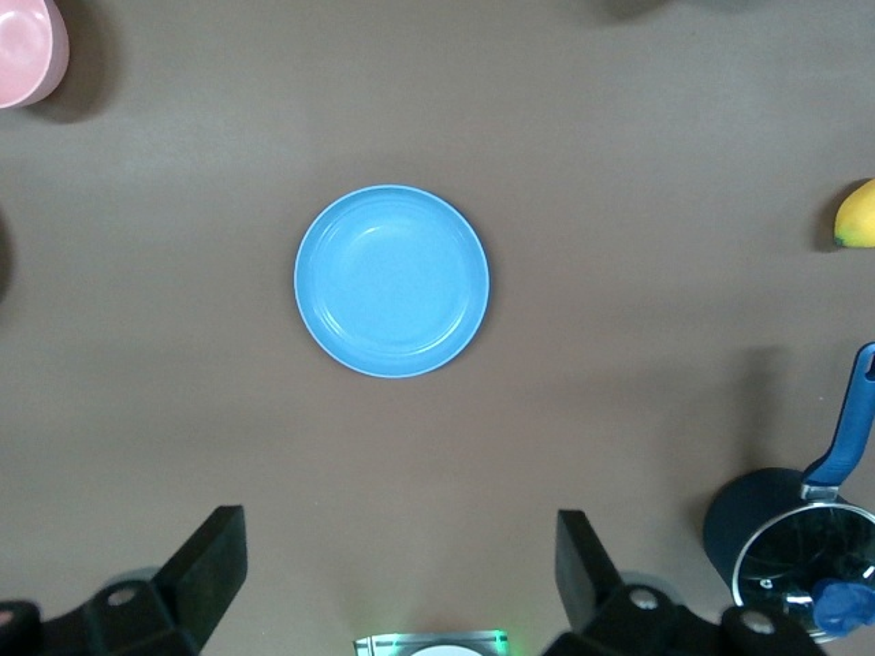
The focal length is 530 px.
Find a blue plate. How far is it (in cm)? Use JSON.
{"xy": [390, 267], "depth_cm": 54.8}
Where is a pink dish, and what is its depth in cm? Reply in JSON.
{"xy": [34, 47], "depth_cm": 49.8}
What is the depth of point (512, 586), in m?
0.64
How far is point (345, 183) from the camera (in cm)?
53.5
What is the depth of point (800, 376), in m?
0.57
